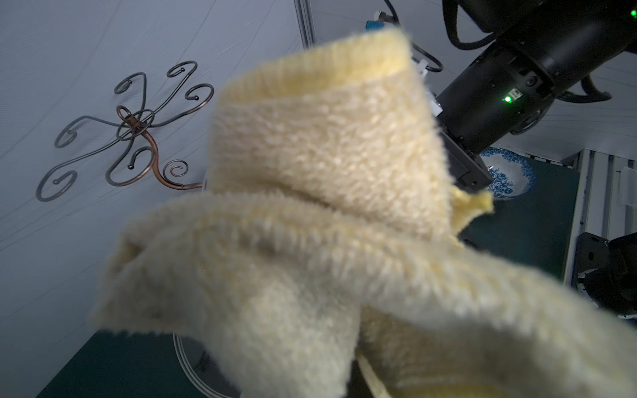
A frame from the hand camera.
Query: Are the camera and the cloth near (327, 224) separated by more than 30 millimetres? (yes/no)
Result: Yes.
